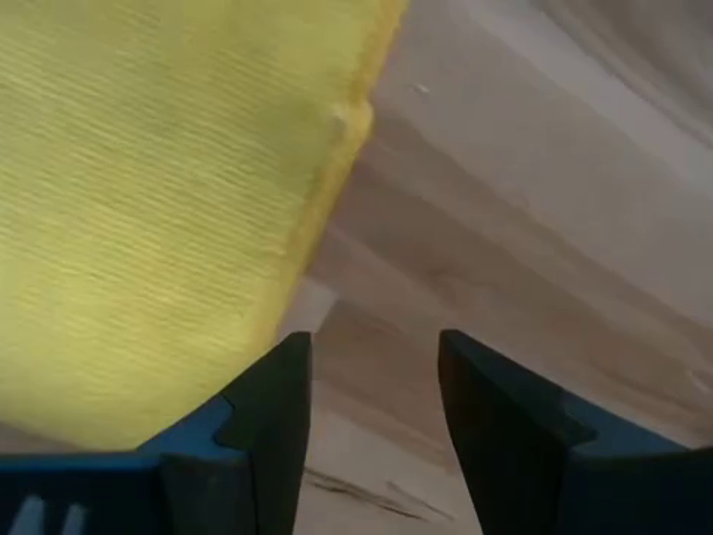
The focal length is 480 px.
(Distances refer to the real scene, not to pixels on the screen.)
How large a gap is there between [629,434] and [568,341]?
0.328 feet

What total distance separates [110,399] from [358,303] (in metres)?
0.075

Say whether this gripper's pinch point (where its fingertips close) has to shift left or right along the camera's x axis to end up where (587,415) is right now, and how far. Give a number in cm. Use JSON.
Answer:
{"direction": "right", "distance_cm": 2.7}

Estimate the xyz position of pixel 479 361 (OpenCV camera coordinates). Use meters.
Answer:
(0.022, 0.017, 0.088)

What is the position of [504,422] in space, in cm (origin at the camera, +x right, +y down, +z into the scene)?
(2.3, 2.4, 7.5)

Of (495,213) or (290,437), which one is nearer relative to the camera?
(290,437)

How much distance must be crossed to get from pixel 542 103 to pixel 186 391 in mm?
136

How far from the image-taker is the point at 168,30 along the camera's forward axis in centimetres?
12.4

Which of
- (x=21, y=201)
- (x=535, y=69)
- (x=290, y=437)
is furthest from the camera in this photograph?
(x=535, y=69)

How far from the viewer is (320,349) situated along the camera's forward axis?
0.141 m

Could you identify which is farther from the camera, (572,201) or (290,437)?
(572,201)

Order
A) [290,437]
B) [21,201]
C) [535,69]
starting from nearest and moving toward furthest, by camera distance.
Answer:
1. [290,437]
2. [21,201]
3. [535,69]

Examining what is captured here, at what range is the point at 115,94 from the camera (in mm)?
123

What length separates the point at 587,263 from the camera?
0.157 m

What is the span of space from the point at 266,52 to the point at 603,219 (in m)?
0.115

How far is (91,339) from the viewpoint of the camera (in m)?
0.127

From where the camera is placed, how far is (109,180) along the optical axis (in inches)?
4.91

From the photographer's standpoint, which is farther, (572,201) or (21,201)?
(572,201)

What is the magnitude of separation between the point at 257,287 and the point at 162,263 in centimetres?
2.7

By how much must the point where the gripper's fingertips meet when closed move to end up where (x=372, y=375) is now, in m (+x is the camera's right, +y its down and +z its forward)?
(0.000, 0.013, 0.036)

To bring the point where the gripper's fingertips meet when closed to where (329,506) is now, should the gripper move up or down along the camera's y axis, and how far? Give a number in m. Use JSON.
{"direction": "down", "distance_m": 0.054}

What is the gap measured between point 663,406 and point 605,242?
62mm

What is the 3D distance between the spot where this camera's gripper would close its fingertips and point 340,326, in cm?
3.4

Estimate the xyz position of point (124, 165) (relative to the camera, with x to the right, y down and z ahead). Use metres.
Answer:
(-0.062, -0.027, 0.125)

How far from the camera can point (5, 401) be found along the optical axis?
0.408ft

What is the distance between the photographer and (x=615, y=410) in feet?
0.538

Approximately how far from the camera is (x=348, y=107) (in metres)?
0.136
